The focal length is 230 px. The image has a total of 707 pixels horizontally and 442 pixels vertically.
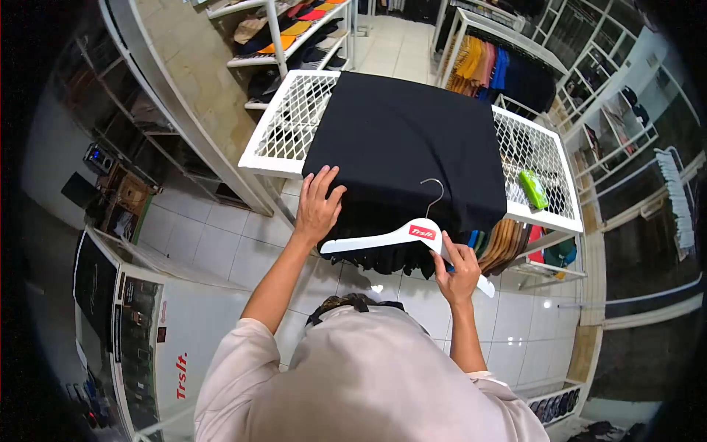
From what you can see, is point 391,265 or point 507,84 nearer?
point 391,265

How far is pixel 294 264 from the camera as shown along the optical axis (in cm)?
43.5

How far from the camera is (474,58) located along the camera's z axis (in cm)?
118.0

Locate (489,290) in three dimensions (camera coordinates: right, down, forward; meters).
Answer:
(0.288, 0.165, 0.455)

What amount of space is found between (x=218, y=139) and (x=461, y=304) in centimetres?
109.0

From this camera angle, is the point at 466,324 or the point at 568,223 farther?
the point at 568,223

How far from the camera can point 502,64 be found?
1.152 meters

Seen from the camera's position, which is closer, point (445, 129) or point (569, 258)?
point (445, 129)

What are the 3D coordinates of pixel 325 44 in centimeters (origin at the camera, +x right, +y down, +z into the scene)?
(-25.1, -108.4, 107.6)

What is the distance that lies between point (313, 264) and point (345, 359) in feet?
3.970

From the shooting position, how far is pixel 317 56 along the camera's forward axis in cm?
105.3

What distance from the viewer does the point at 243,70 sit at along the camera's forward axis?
743 millimetres

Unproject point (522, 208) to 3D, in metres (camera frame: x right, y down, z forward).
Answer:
(0.388, -0.027, 0.470)

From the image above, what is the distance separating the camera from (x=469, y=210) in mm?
470

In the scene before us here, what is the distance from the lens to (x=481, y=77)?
129.1cm

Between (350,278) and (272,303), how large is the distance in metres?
1.103

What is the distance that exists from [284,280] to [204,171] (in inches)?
51.24

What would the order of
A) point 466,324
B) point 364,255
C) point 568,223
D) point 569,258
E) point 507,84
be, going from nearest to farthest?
point 466,324 < point 568,223 < point 364,255 < point 569,258 < point 507,84

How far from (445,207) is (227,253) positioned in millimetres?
1586

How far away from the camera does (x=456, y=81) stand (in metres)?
1.503

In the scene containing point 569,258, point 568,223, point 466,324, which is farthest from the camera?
point 569,258

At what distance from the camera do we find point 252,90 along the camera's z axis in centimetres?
84.9

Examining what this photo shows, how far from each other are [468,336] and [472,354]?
0.138 ft
